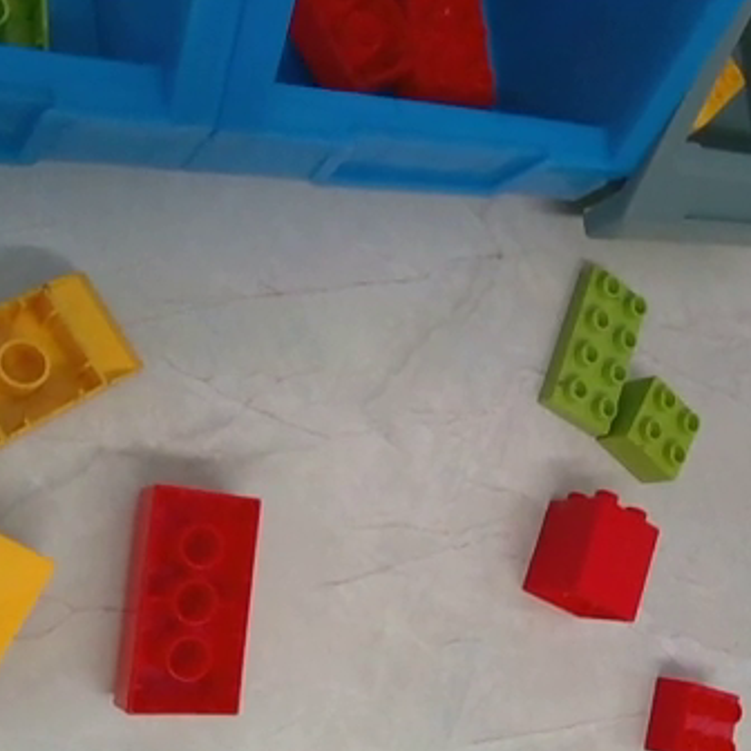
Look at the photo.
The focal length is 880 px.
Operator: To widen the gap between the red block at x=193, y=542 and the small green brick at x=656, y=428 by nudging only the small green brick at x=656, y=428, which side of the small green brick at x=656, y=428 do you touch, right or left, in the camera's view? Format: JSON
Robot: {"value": "left"}
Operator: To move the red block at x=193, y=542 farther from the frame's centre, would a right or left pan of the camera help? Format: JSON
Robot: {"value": "right"}
